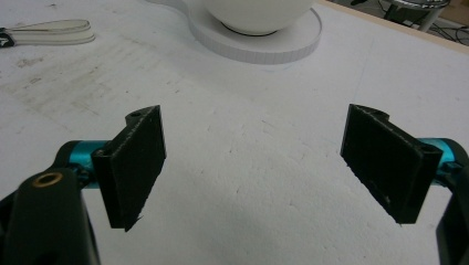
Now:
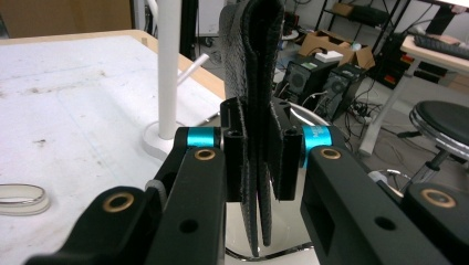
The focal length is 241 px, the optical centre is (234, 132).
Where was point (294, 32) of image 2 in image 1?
out of view
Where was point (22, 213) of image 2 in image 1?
[78, 41]
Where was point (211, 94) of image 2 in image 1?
out of view
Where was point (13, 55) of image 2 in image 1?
out of view
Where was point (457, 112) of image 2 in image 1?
out of view
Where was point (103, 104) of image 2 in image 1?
out of view
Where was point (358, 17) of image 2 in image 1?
out of view
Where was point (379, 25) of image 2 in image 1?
out of view
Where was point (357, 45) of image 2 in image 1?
out of view
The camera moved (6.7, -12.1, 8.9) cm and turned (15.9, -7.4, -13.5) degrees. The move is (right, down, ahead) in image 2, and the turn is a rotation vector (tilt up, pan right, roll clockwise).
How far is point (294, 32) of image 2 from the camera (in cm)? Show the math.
In image 1: out of view, so can't triangulate
Depth by eye ≈ 298.7 cm
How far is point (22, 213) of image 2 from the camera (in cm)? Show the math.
In image 1: (78, 41)
Lens distortion: small
Without the rotation = (78, 41) rotated by (-15.9, 7.4, 13.5) degrees = (143, 89)
Disparity in y = 89 - 213 = -124 px
Pixels from centre = 89 - 132 = -43 px
Depth = (focal length · move down - pixels from centre · move ahead) / disparity = (241 · (-12.1) - (-43) · 8.9) / (-124) = (-2916.1 - (-382.7)) / (-124) = -2533.4 / (-124) = 20.4 cm
